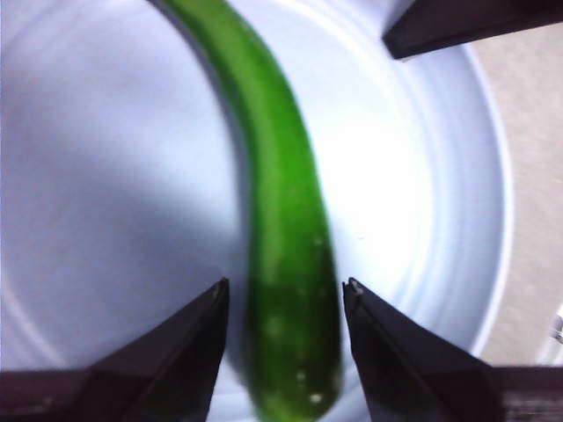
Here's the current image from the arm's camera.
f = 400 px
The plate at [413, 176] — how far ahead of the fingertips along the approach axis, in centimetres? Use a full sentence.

In the pointing direction, the distance still to close between the jaws and the plate at [413, 176] is 8.1 centimetres.

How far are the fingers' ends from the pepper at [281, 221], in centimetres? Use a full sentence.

Measured at the fingertips, my distance to the pepper at [281, 221] is 5.6 centimetres.

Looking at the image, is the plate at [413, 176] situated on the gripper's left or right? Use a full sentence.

In the photo, the plate at [413, 176] is found to the right of the gripper.

